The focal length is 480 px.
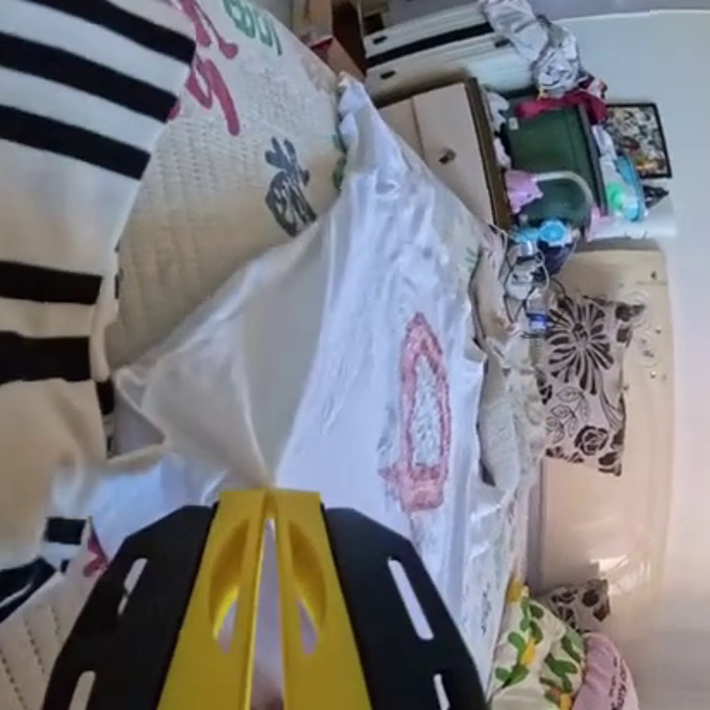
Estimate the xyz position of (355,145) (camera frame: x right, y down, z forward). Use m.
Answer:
(0.005, -0.206, 0.463)

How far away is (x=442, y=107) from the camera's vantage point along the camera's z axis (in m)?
1.469

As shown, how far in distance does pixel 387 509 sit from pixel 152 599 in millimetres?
374

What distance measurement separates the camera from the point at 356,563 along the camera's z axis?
3.57 inches

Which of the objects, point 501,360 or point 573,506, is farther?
point 573,506

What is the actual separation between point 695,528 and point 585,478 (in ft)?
1.825

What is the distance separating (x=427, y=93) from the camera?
1.481 meters

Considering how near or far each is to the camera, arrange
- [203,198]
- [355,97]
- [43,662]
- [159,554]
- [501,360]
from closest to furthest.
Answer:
[159,554]
[43,662]
[203,198]
[355,97]
[501,360]

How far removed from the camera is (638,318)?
160.4 cm

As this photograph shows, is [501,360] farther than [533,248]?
No

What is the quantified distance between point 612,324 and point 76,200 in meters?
1.691

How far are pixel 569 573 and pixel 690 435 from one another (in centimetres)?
74.4

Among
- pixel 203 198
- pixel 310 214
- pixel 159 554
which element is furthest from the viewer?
pixel 310 214

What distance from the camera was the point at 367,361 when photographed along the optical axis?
41.1 centimetres

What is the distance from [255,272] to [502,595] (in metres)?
1.133

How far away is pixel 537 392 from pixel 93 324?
1441mm

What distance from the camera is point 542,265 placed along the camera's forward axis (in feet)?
4.962

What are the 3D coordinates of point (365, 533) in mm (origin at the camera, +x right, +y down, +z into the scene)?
(3, 38, 101)

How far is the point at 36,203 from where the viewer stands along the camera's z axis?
9.6 centimetres

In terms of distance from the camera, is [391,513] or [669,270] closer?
[391,513]

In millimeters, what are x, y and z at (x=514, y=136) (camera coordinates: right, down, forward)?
(552, -757, 1578)

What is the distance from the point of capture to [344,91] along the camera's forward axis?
0.470 metres

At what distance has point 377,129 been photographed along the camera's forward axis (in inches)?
20.85
